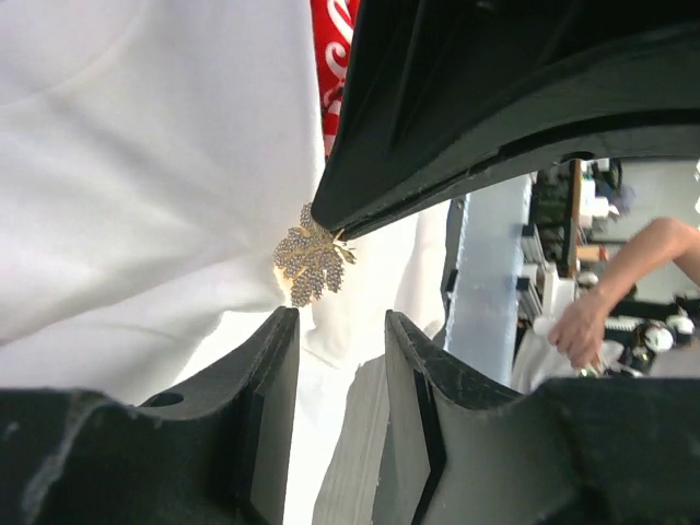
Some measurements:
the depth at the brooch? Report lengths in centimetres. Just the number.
15.8
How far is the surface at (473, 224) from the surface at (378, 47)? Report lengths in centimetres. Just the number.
44.7
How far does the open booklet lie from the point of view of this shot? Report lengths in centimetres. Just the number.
open booklet not visible
